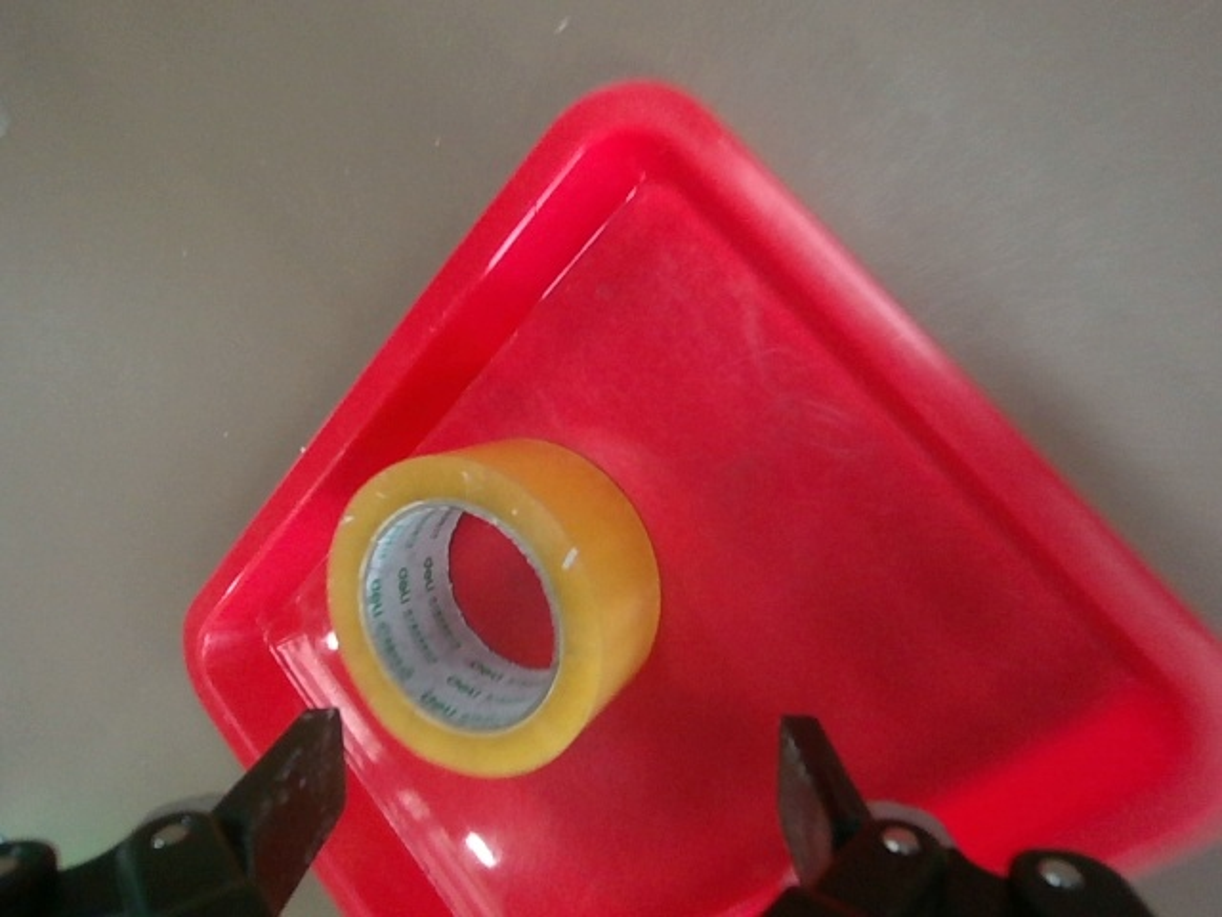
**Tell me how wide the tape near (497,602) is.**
11.9 cm

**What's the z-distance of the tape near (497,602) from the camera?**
30.1 cm

